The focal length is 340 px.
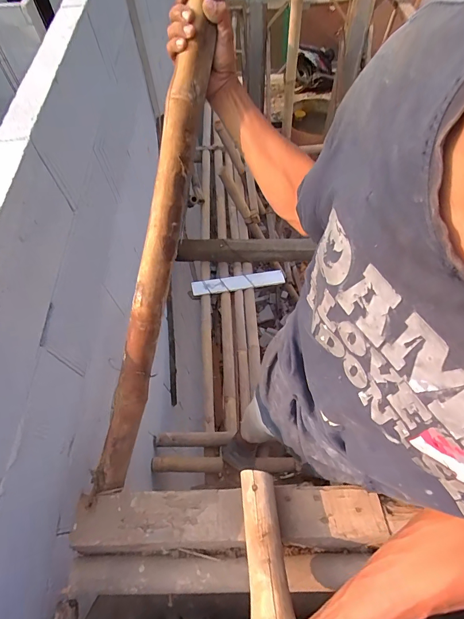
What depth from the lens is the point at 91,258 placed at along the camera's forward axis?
3.889 ft

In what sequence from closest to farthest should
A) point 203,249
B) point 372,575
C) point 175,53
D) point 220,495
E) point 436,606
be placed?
point 436,606, point 372,575, point 175,53, point 220,495, point 203,249

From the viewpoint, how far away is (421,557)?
13.08 inches

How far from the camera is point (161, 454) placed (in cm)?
140.3

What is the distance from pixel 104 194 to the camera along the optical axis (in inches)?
45.70

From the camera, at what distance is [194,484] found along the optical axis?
4.548 ft

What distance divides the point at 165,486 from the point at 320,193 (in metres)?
1.340

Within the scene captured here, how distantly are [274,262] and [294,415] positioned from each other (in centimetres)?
154.9

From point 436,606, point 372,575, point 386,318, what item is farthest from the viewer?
point 372,575

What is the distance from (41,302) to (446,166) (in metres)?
0.710

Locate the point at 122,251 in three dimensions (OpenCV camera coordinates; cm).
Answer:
(-42.5, -22.7, 131.3)

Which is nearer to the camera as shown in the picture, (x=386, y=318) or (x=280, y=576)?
(x=386, y=318)

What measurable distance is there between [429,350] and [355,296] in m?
0.070

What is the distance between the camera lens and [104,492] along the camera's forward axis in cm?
59.4

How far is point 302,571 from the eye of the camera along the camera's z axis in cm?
52.0

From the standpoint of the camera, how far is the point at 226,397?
158.1cm

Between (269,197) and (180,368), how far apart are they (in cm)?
201.8

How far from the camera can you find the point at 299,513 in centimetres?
54.7

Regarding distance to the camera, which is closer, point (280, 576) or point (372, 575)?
point (372, 575)

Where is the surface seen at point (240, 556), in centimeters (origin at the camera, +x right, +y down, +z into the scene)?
(1.3, 39.5, 54.1)

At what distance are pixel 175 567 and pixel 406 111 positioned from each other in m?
0.652

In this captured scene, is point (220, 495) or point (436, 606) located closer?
point (436, 606)

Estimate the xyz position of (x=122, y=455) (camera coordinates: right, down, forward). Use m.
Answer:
(-0.194, 0.259, 0.598)
